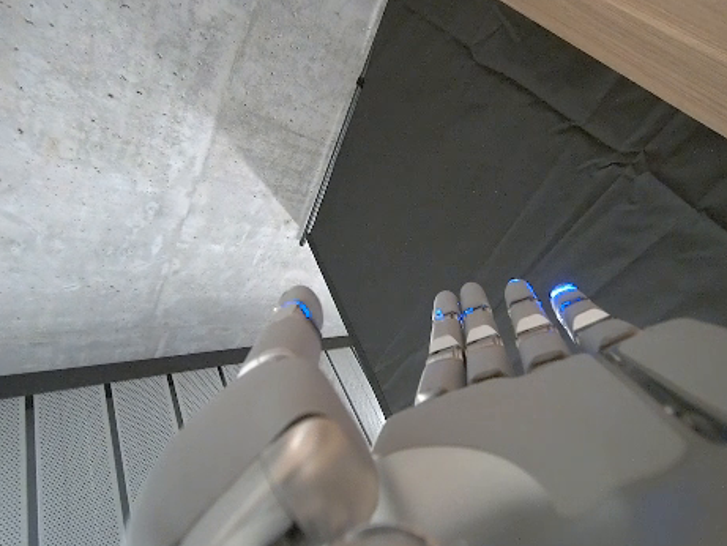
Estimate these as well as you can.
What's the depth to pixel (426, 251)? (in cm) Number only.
86.5

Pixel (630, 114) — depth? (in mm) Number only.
517

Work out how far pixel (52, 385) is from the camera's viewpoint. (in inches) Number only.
51.0

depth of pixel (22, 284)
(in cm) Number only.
106.8

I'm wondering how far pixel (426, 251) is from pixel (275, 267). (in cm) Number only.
80.8

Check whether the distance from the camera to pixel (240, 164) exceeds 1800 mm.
no

